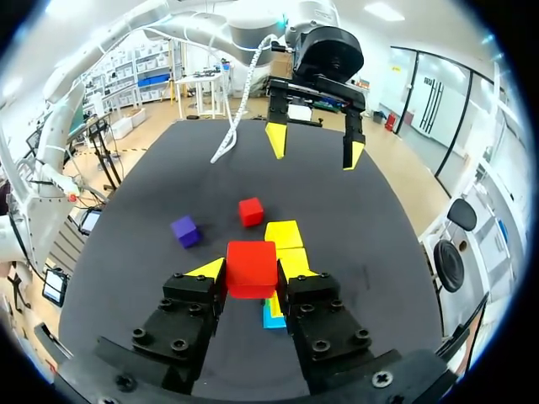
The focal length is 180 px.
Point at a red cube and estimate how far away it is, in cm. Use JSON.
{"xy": [251, 210], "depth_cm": 26.4}
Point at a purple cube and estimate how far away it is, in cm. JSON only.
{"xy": [184, 227], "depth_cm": 23.3}
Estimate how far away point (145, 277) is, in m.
0.197
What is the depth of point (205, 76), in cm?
176.6
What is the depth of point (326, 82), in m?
0.179
